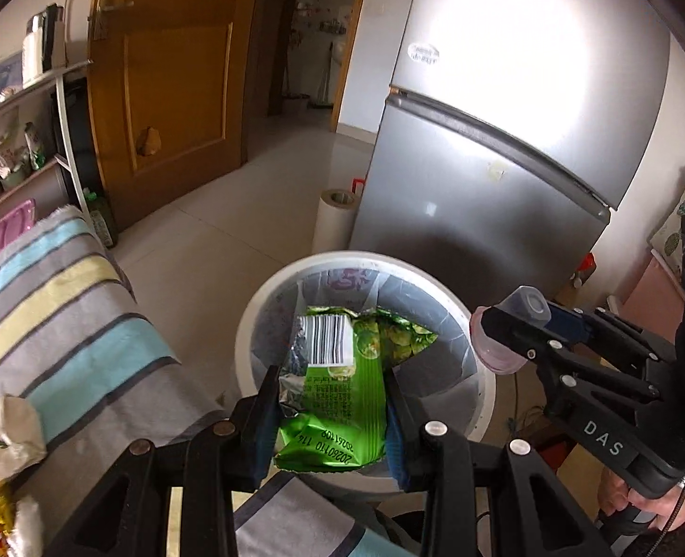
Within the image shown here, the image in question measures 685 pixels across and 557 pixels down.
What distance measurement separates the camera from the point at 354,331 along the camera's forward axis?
0.333 ft

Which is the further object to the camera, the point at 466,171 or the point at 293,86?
the point at 293,86

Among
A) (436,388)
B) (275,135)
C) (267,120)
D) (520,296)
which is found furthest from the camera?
(267,120)

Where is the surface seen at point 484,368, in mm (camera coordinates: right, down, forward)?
(141, 86, 251)

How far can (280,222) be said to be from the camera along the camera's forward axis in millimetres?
1170

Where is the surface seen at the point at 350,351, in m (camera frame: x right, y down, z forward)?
(0.003, 0.025, 0.098)

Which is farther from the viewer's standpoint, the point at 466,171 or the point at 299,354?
the point at 466,171

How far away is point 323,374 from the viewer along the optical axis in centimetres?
9.5

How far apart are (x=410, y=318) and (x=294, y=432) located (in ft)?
0.924

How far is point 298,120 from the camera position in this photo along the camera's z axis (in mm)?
2426

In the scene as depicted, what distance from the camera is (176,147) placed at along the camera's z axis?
39.82 inches

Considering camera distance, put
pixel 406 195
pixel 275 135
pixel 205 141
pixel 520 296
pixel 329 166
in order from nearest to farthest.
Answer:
pixel 520 296 → pixel 406 195 → pixel 205 141 → pixel 329 166 → pixel 275 135

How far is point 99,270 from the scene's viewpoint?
0.191 meters

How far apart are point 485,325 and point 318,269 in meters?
0.198

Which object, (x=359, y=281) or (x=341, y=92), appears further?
(x=341, y=92)

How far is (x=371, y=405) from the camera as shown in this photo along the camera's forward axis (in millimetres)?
91

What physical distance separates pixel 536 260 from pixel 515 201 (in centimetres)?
12.4

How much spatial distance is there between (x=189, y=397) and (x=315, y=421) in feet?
0.327

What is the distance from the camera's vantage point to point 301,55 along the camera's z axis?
2411 millimetres

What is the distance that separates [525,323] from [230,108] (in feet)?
4.850

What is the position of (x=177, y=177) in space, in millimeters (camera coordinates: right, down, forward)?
(-733, -467, 1095)

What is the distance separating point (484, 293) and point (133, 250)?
115.2 centimetres

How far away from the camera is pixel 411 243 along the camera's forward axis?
0.613 meters
